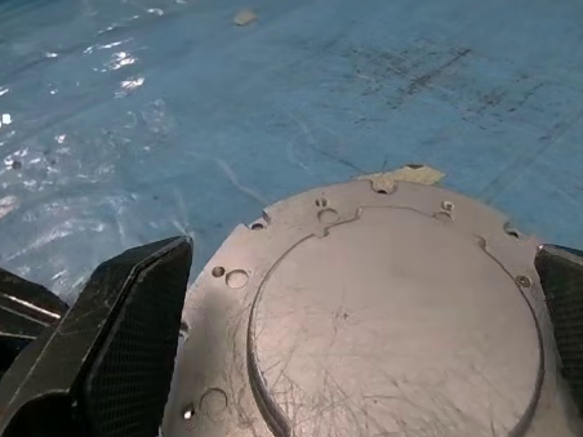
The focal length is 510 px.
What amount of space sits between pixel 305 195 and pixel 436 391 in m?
0.06

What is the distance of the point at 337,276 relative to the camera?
102 millimetres

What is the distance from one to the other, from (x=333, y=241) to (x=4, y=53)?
468 millimetres

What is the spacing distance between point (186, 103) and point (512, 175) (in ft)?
0.63

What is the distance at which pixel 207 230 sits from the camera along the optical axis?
21.1cm

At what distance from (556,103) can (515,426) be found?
0.622 feet

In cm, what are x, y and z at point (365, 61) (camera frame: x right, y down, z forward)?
(4.4, -9.3, 29.7)

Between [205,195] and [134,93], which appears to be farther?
[134,93]

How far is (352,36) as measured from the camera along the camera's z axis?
0.33 m

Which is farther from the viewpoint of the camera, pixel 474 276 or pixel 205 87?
pixel 205 87

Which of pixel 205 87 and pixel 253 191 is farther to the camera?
pixel 205 87

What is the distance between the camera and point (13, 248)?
0.748ft

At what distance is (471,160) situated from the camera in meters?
0.21

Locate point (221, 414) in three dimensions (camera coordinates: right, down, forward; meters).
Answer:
(-0.012, 0.034, 0.090)

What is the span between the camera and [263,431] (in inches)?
3.39

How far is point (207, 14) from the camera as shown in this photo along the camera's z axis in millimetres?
419

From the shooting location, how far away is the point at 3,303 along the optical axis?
139 millimetres

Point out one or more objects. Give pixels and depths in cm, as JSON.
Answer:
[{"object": "lid", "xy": [392, 346], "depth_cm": 9.0}]
